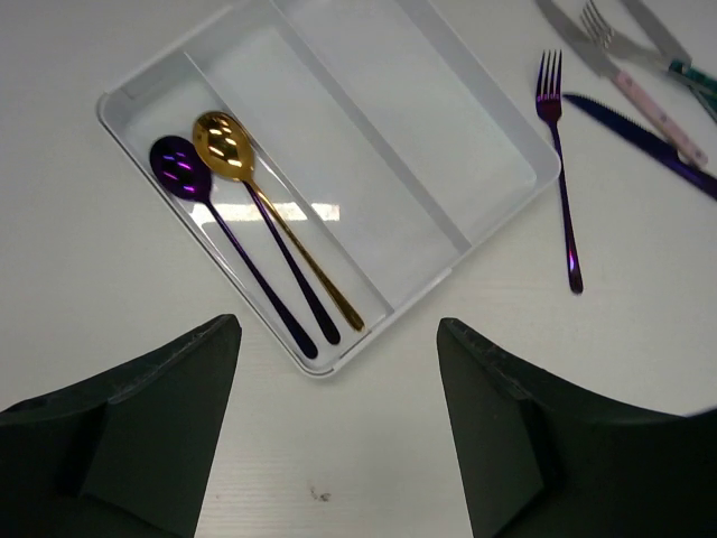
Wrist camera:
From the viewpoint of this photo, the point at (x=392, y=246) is 367 mm away.
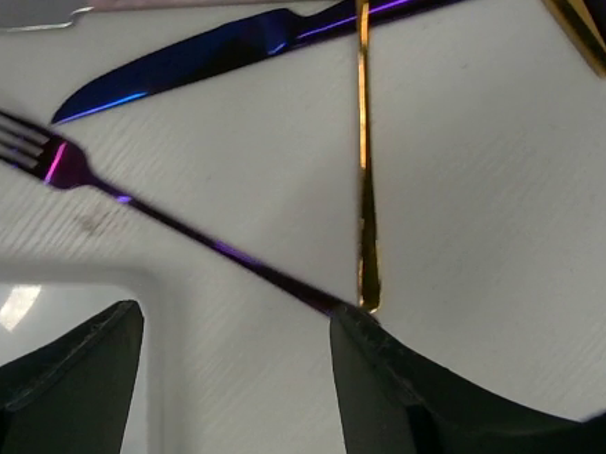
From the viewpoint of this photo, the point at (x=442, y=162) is 257 mm away.
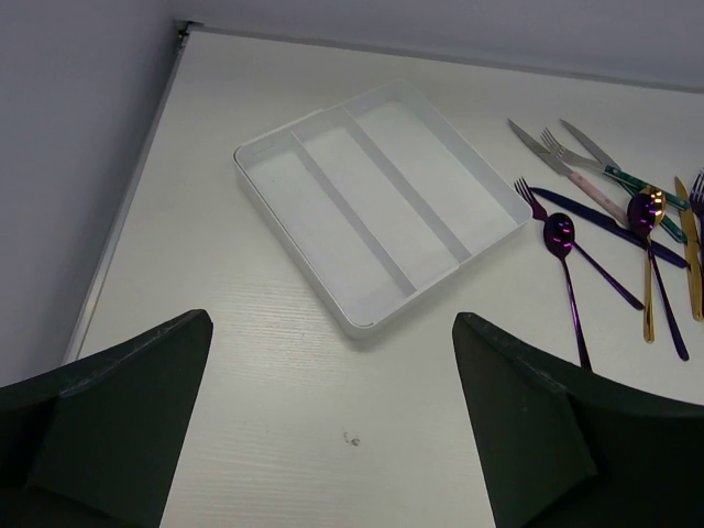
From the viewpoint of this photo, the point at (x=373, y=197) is 533 mm away.
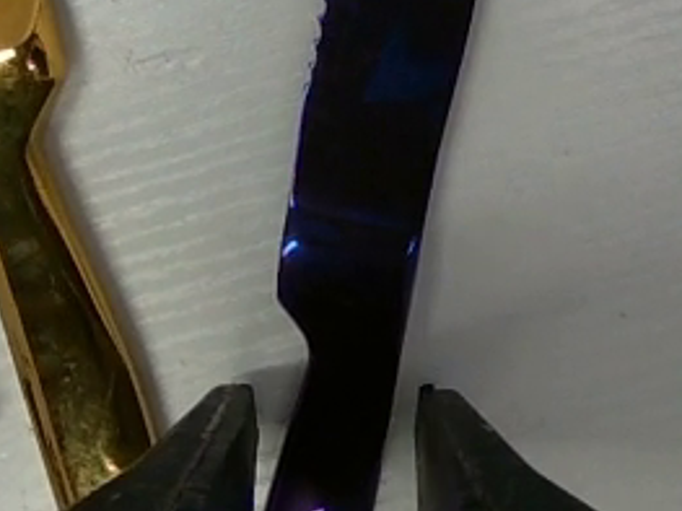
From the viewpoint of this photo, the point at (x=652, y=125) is 136 mm away.
